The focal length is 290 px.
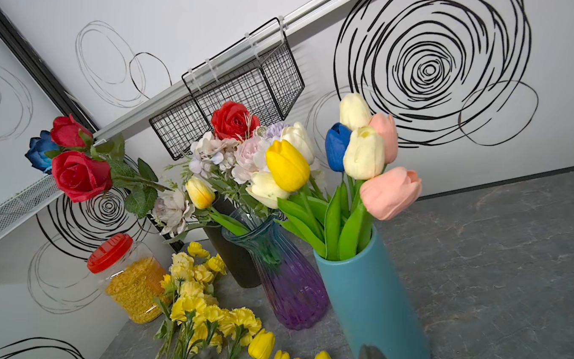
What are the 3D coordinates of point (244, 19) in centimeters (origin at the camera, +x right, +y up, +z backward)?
(-8.4, 29.5, -58.9)

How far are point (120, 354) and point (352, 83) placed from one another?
2.617ft

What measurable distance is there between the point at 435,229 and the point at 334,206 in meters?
0.363

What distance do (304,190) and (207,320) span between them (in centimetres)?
38.5

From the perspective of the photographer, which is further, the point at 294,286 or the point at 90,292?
the point at 90,292

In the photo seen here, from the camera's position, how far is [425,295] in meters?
0.445

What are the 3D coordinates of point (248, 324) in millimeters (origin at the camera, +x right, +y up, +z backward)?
(-73, -258, -526)

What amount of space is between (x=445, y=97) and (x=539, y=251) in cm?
29.2

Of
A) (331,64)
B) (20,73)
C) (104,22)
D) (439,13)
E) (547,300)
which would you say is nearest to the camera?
(547,300)

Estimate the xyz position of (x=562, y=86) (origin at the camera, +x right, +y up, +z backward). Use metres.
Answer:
(0.466, 0.145, -0.487)

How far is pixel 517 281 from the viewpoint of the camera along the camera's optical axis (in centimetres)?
40.0

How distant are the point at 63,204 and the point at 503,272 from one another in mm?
1006

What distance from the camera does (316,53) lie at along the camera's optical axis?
1.929ft

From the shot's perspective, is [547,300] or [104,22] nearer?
[547,300]

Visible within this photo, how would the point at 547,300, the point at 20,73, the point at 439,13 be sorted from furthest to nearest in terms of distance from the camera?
the point at 20,73 → the point at 439,13 → the point at 547,300

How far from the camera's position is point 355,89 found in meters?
0.602

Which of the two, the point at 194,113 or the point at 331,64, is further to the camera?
the point at 194,113

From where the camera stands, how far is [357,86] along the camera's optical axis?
597mm

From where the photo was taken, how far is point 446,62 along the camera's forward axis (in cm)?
52.6

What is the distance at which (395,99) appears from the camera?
587 millimetres

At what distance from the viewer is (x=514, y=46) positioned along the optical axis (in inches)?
19.06

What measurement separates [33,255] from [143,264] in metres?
0.267

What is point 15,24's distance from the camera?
30.10 inches
